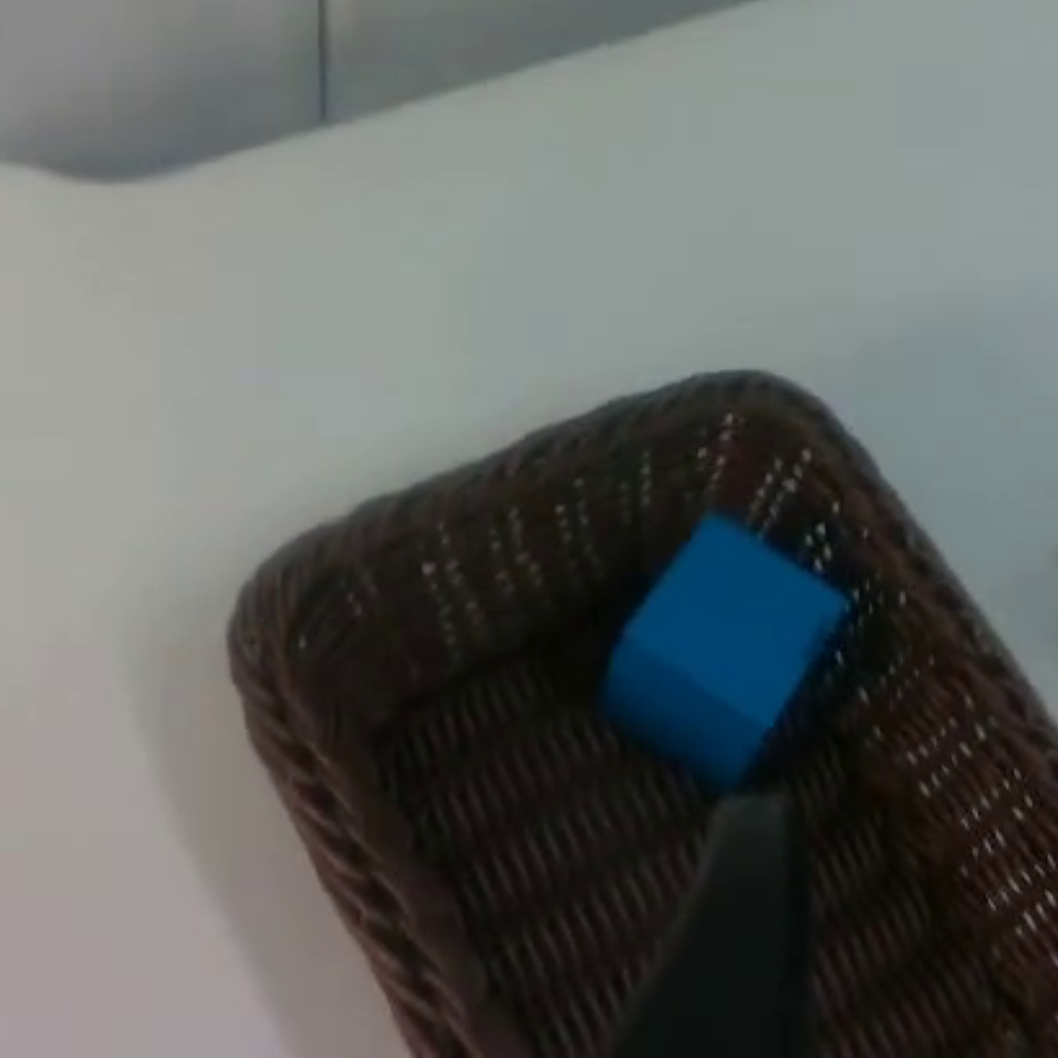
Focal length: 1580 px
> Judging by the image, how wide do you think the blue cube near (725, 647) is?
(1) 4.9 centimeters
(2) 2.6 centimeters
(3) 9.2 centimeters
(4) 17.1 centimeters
1
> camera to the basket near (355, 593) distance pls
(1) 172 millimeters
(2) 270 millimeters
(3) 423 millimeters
3
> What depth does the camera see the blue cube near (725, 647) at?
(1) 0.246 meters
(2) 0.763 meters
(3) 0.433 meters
3
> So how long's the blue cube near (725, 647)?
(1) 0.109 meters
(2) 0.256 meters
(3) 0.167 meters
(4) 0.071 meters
4
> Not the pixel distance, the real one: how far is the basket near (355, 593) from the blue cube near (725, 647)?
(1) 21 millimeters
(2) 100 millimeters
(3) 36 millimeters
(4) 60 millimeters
2
